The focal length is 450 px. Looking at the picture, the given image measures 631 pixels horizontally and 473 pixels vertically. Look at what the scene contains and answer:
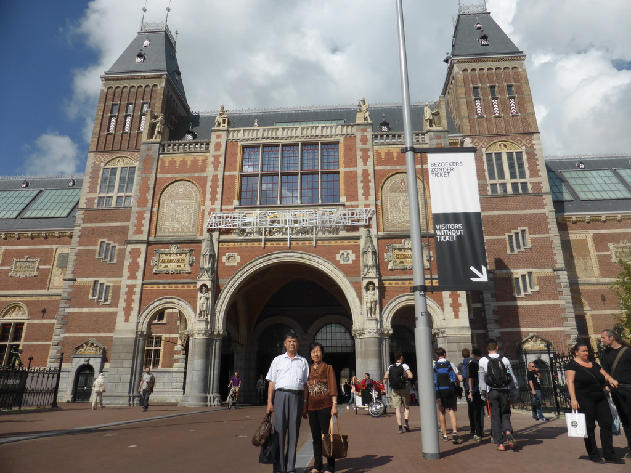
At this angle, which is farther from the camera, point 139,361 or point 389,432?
point 139,361

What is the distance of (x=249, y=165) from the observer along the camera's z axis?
81.7 feet

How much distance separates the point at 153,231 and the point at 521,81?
2473 cm

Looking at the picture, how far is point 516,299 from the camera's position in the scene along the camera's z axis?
80.4ft

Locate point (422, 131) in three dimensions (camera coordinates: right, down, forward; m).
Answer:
(5.74, -5.64, 24.19)

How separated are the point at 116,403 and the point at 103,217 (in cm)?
1121

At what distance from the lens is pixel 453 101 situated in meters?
31.0

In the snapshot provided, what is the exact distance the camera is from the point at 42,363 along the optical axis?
93.2 feet

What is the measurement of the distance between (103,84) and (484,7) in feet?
92.1

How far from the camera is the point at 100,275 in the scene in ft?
83.3

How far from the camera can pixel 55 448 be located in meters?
7.95

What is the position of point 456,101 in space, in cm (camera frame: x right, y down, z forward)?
(927, -883, 2955)

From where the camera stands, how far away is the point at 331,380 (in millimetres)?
6387

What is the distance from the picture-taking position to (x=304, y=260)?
22266 millimetres

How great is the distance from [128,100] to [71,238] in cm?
1019

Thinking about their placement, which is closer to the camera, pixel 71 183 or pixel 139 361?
pixel 139 361

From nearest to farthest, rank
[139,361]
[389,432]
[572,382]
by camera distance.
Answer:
1. [572,382]
2. [389,432]
3. [139,361]

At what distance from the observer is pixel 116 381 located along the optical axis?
21078mm

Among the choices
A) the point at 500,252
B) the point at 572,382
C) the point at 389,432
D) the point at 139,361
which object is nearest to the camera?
the point at 572,382

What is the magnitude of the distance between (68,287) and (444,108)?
2345cm

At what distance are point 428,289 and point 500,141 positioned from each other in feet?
75.3

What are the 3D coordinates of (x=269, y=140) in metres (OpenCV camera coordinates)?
(-2.56, -5.35, 25.14)

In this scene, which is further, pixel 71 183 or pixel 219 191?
pixel 71 183
